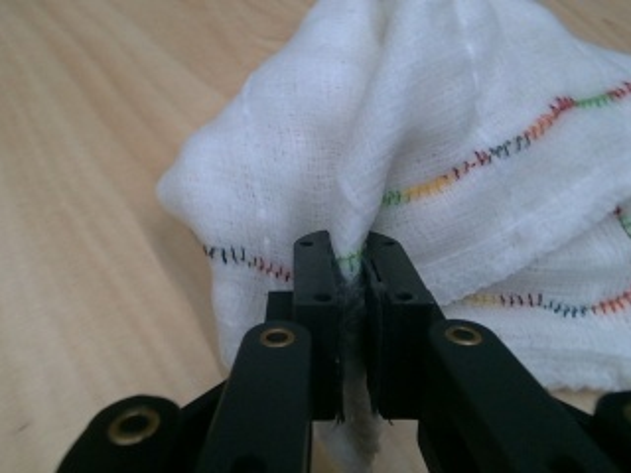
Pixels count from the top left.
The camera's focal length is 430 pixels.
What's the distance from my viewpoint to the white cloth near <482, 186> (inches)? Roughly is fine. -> Maybe 4 inches.
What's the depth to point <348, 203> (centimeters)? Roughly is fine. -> Approximately 10 centimeters.
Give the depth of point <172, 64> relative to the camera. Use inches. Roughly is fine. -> The depth is 6 inches.
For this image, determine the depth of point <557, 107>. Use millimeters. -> Point <557, 107> sits about 132 millimeters away.
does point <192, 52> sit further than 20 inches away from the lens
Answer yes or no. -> no
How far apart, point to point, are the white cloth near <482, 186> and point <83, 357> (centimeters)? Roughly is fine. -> Estimated: 11 centimeters.
